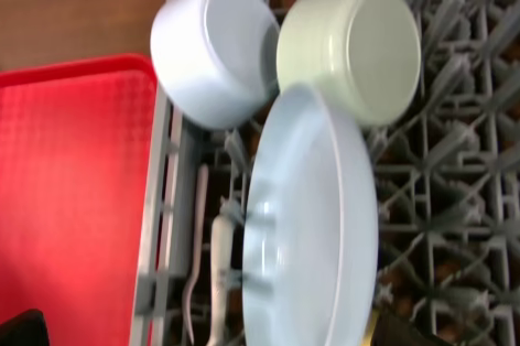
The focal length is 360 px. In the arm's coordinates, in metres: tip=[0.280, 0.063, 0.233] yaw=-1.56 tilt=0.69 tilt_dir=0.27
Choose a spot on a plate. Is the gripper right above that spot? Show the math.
Plate: pixel (313, 230)
Where the gripper would land: (263, 298)
Offset right in the picture ≈ 0.037 m
Offset up in the picture ≈ 0.046 m
Picture right, in the arm's axes = (cos(yaw), sin(yaw)) = (cos(-1.56), sin(-1.56)) = (0.011, -1.000)
Picture up, in the arm's axes = (-sin(yaw), cos(yaw)) = (1.000, 0.011)
Move = offset right × picture right + offset up × picture up = 0.037 × (0.011, -1.000) + 0.046 × (1.000, 0.011) = (0.046, -0.036) m
Goal = tip + move = (0.280, 0.063) + (0.046, -0.036) = (0.326, 0.027) m
Distance to move = √(0.046² + (-0.036)²) = 0.058 m
Lined up (within 0.02 m)? 0.058 ≥ 0.02, so no
